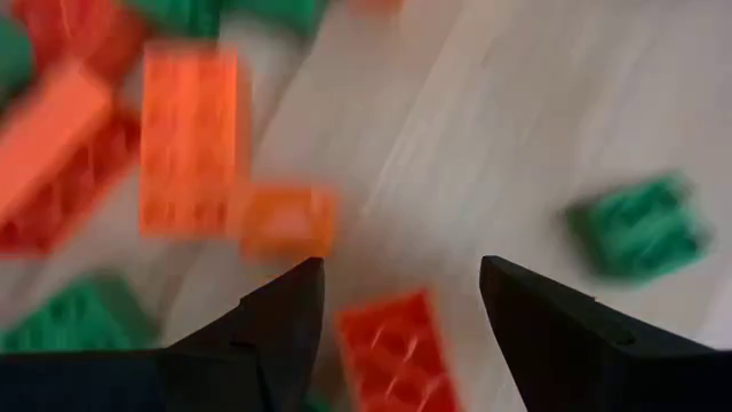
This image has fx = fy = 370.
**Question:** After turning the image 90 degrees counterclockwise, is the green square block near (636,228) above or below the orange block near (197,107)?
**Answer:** above

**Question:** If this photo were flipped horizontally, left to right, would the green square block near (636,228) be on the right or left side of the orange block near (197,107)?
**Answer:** left

